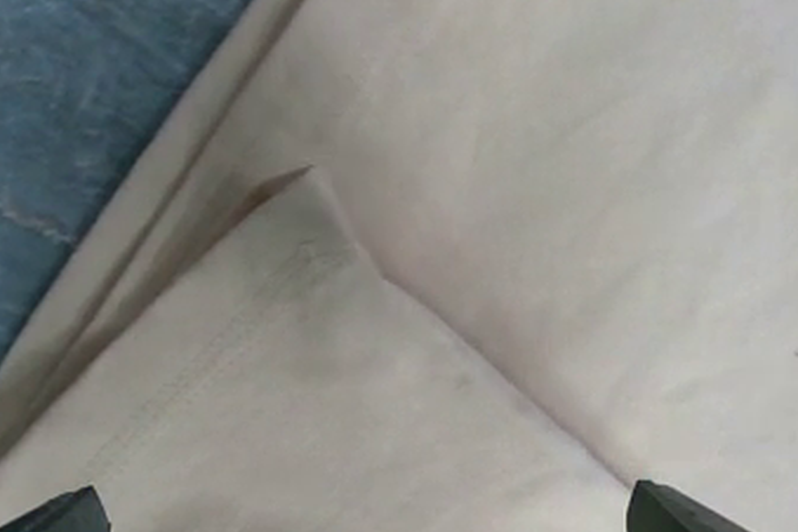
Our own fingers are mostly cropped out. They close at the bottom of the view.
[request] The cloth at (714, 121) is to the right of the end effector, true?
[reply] yes
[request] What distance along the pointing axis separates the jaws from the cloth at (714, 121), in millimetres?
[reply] 123 mm
